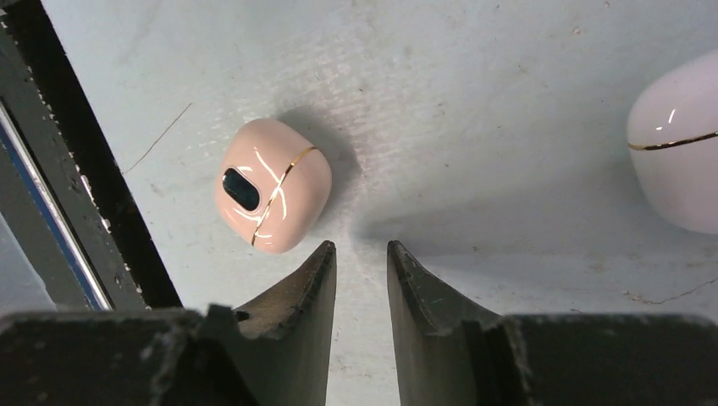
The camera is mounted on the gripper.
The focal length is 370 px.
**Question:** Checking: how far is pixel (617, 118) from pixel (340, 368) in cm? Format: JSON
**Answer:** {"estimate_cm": 16.7}

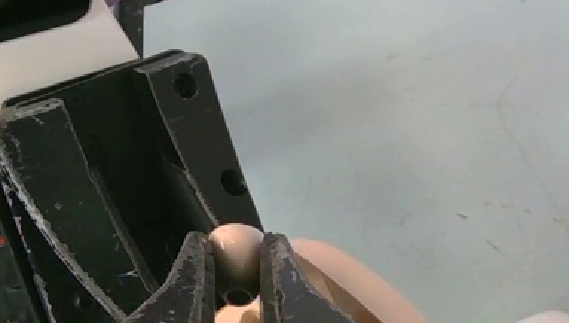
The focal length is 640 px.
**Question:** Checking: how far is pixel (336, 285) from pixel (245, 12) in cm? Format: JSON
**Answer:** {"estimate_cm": 55.1}

